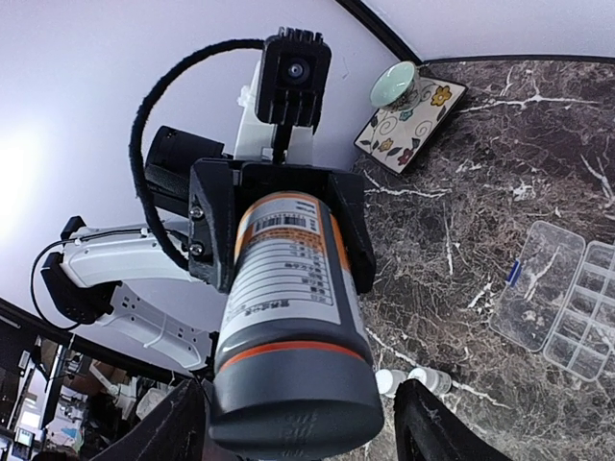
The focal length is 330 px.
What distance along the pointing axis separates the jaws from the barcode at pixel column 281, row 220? 0.059m.
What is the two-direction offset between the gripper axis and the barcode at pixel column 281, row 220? Left: 0.008m, up: 0.034m.
